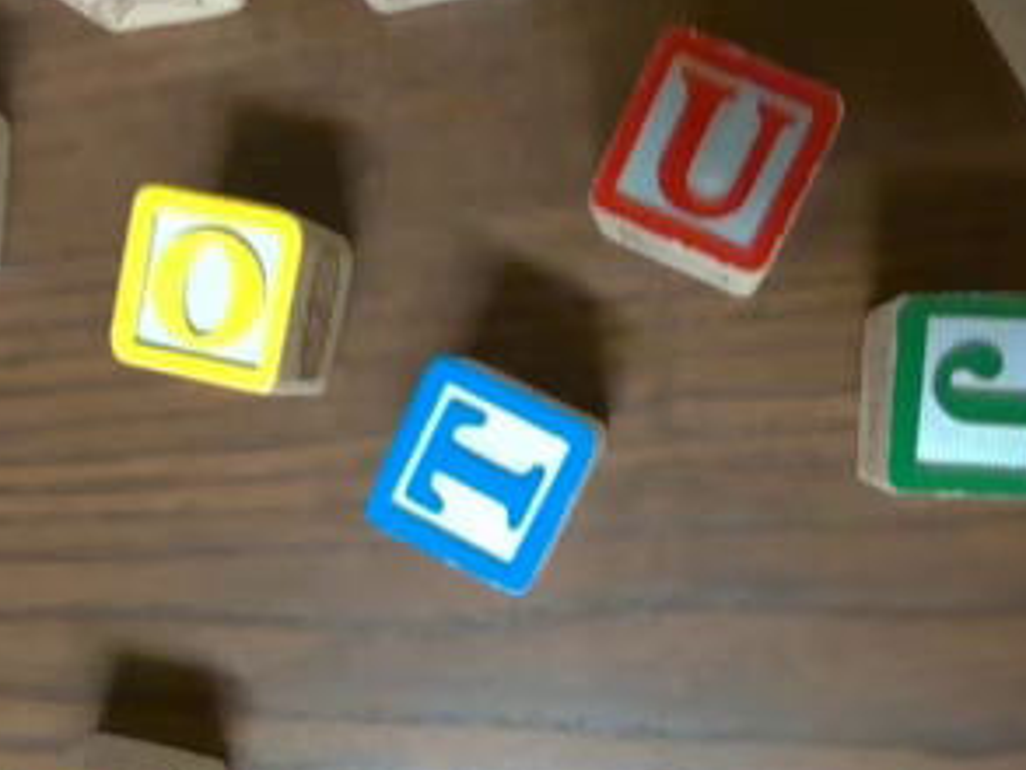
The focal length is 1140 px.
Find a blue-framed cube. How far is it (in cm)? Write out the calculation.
Pixel: (491, 456)
Opposite edges: (401, 432), (570, 516)
Size in pixels = sqrt((570 - 401)^2 + (516 - 432)^2) = 189 px
Real size ≈ 3.1 cm
Depth = focal length * real size / size in pixels = 1140 * 3.1 / 189 = 18.7 cm
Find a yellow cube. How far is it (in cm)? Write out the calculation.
Pixel: (236, 271)
Opposite edges: (123, 272), (346, 317)
Size in pixels = sqrt((346 - 123)^2 + (317 - 272)^2) = 227 px
Real size ≈ 4.0 cm
Depth = focal length * real size / size in pixels = 1140 * 4.0 / 227 = 20.1 cm
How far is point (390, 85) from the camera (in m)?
0.209
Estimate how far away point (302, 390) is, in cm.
20.6
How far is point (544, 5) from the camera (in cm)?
20.3
